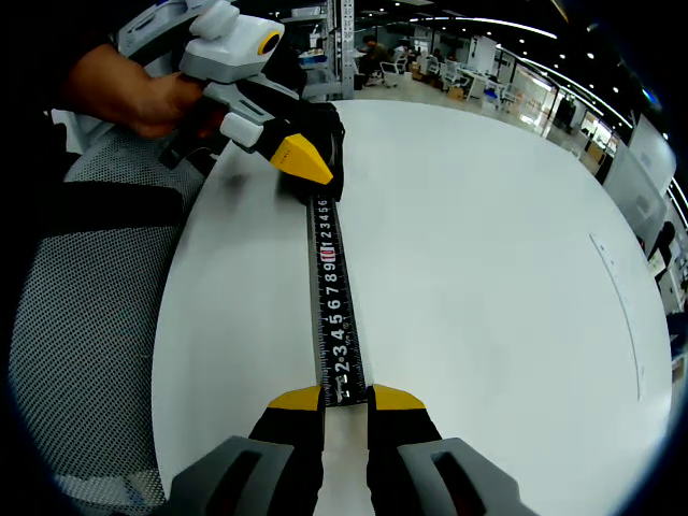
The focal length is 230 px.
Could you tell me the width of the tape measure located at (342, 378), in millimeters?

22

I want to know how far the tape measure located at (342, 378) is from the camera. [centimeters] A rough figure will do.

11

